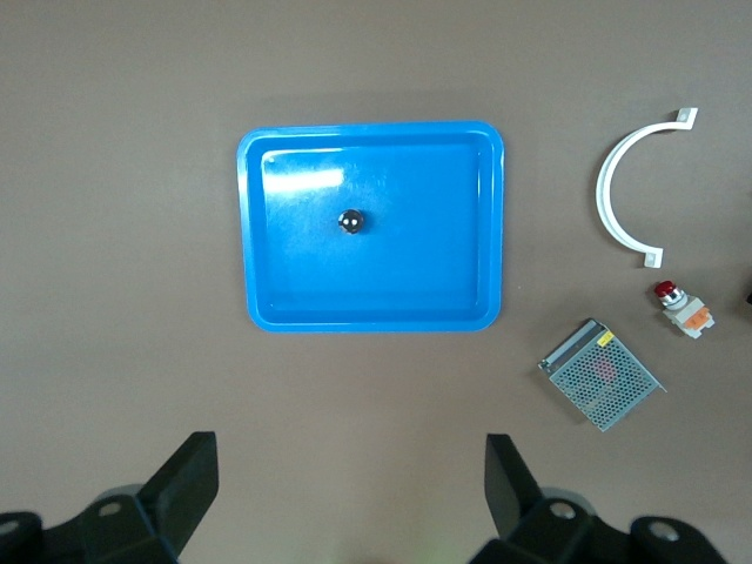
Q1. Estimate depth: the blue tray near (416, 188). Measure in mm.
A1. Estimated at 597 mm.

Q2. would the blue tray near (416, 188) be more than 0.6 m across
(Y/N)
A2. N

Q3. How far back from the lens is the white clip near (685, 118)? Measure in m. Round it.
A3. Looks like 0.55 m.

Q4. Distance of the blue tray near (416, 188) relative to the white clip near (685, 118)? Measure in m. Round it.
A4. ~0.34 m

